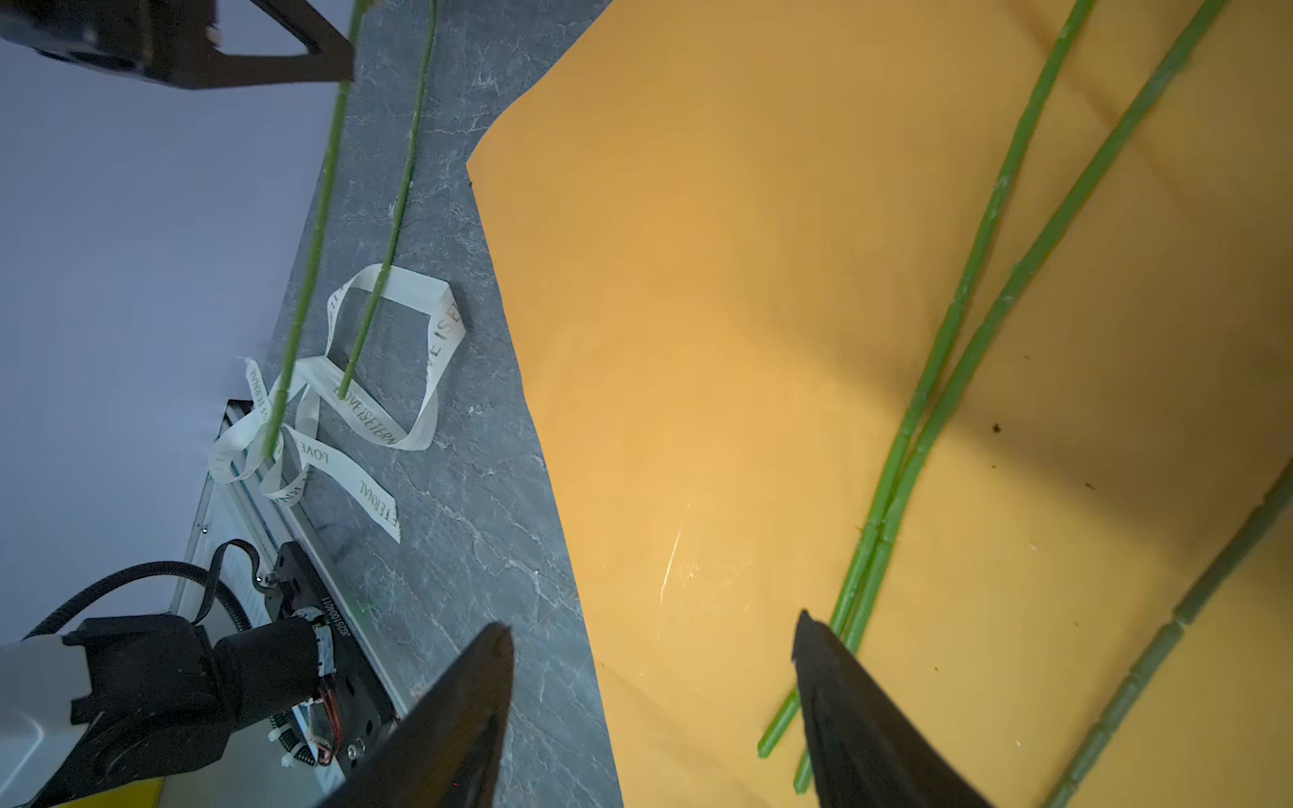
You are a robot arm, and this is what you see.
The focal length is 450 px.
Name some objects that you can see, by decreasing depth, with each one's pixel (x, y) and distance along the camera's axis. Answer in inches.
- white printed ribbon: [237, 454], 18.2 in
- orange paper sheet: [729, 241], 8.6 in

